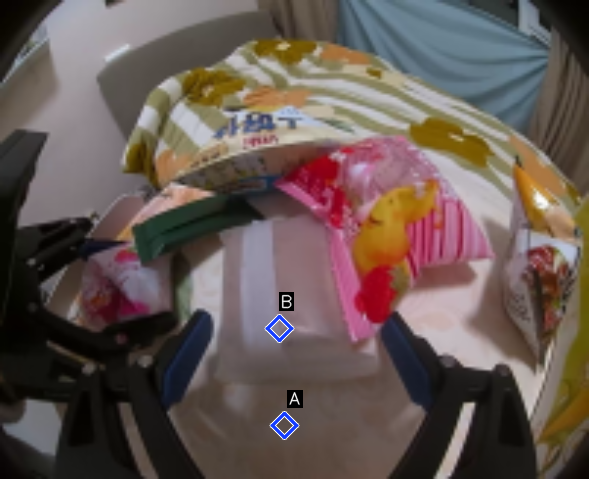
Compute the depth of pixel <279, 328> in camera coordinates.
9.8 centimeters
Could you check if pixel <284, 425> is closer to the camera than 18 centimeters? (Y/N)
Y
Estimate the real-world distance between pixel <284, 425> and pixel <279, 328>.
6.2 centimeters
